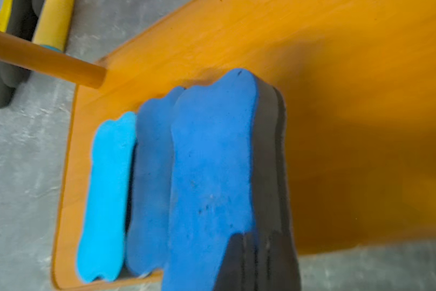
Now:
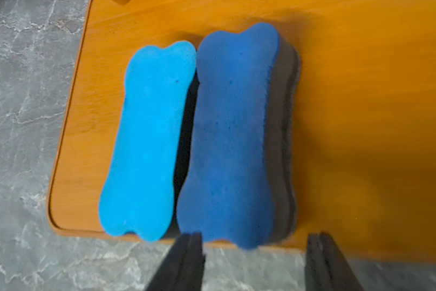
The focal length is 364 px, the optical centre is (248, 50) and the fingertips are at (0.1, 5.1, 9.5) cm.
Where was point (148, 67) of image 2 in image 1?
[106, 138]
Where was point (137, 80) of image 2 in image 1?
[99, 151]
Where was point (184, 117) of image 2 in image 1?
[129, 174]
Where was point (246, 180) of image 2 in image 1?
[168, 214]
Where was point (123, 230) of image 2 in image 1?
[93, 276]
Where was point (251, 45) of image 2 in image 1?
[169, 106]
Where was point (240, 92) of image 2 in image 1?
[163, 145]
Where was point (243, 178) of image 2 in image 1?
[167, 213]
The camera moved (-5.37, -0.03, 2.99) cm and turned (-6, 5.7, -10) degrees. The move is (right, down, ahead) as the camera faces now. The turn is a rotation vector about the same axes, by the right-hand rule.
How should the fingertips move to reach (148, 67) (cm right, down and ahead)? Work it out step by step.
Same point in image 1: (106, 138)
Lens distortion: small
With the camera's turn undone = (106, 138) rotated by (6, -5.7, 10) degrees = (55, 72)
Disparity in x = 55 − 148 = -93 px
Pixels from centre = 55 − 248 = -193 px
Depth = (focal length × move right − pixels from centre × move ahead) ÷ disparity = (364 × (-5.37) − (-193) × 2.99) ÷ (-93) = (-1954.68 − (-577.07)) ÷ (-93) = -1377.61 ÷ (-93) = 14.8 cm
Right of the camera = (x − centre x) × depth ÷ focal length = (148 − 248) × 14.8 ÷ 364 = -4.1 cm
Down from the camera = (y − centre y) × depth ÷ focal length = (67 − 50) × 14.8 ÷ 364 = 0.7 cm
Offset = (right, down, depth) − fingertips = (-4.1, 0.7, 14.8) − (0.1, 5.1, 9.5) = (-4.2, -4.4, 5.3) cm
Between the fingers? no
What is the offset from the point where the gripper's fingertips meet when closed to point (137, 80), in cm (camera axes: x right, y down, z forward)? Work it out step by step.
Same point in image 1: (99, 151)
Lens distortion: small
With the camera's turn undone = (99, 151) rotated by (6, -5.7, 10) degrees = (46, 84)
Disparity in x = 46 − 137 = -91 px
Pixels from centre = 46 − 248 = -202 px
Depth = (focal length × move right − pixels from centre × move ahead) ÷ disparity = (364 × (-5.37) − (-202) × 2.99) ÷ (-91) = (-1954.68 − (-603.98)) ÷ (-91) = -1350.7 ÷ (-91) = 14.8 cm
Right of the camera = (x − centre x) × depth ÷ focal length = (137 − 248) × 14.8 ÷ 364 = -4.5 cm
Down from the camera = (y − centre y) × depth ÷ focal length = (80 − 50) × 14.8 ÷ 364 = 1.2 cm
Offset = (right, down, depth) − fingertips = (-4.5, 1.2, 14.8) − (0.1, 5.1, 9.5) = (-4.6, -3.9, 5.3) cm
Between the fingers? no
